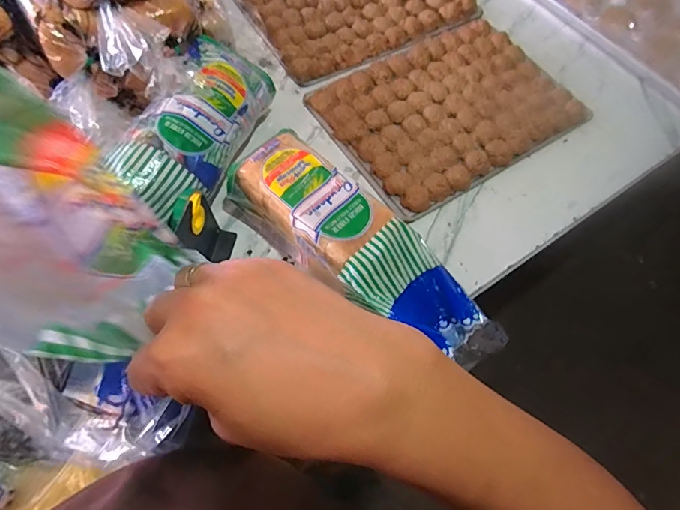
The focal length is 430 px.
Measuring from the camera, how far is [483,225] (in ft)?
2.325

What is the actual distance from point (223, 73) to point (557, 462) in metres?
0.682

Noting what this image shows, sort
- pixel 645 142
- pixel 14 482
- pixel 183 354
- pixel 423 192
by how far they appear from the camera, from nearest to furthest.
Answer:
pixel 183 354 → pixel 14 482 → pixel 423 192 → pixel 645 142

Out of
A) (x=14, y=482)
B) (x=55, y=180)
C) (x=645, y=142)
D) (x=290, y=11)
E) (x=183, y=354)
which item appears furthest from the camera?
(x=290, y=11)

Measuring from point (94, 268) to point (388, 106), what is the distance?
69.9cm

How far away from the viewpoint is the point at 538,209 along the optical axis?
72.2cm

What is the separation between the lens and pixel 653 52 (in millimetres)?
857

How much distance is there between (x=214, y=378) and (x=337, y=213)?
1.470ft

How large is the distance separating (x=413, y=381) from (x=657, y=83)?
0.975 meters

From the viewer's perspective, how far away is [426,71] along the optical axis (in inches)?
32.94

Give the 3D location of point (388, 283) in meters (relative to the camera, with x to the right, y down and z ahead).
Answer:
(0.064, 0.037, 0.570)

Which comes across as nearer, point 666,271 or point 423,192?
point 423,192

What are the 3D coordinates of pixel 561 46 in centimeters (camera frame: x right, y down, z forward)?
(46.9, -44.1, 91.2)

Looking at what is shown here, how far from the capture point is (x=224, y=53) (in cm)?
69.0

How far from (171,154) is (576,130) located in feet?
2.354

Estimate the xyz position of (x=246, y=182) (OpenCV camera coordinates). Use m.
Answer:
(-0.136, -0.104, 0.623)

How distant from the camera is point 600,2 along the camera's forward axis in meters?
0.915

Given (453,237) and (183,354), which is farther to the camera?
(453,237)

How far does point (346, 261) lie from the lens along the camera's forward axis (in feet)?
1.821

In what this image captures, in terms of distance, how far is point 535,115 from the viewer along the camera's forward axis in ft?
2.570

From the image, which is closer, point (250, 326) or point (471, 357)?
point (250, 326)

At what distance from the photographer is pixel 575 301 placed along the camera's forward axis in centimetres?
109.3

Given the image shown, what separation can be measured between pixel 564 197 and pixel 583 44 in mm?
403
